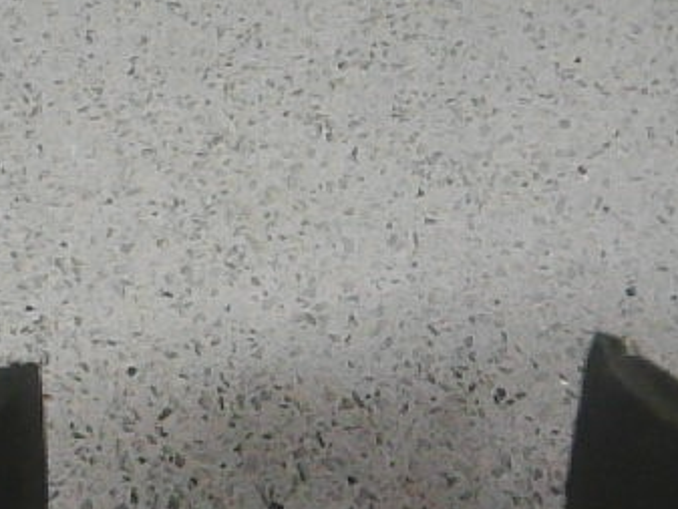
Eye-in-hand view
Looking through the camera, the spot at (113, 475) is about 225 millimetres away.
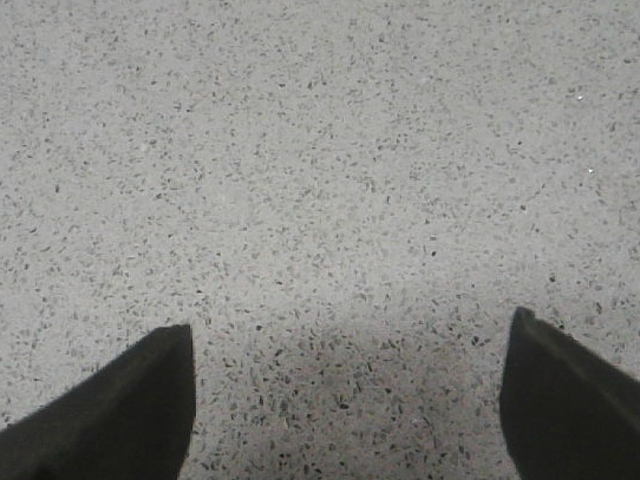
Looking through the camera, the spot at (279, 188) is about 261 millimetres away.
